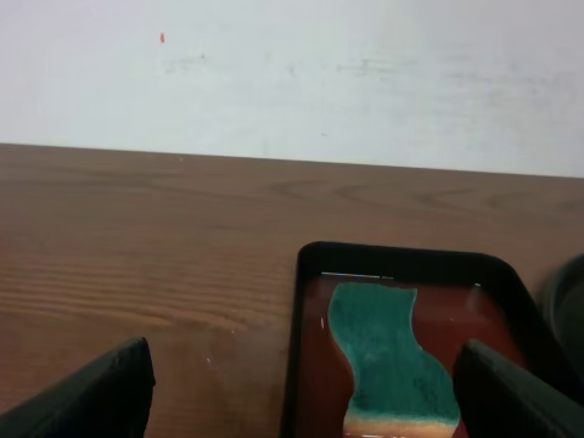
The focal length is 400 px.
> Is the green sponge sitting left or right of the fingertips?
right
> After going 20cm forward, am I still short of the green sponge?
no
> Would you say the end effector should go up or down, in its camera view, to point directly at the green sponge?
down
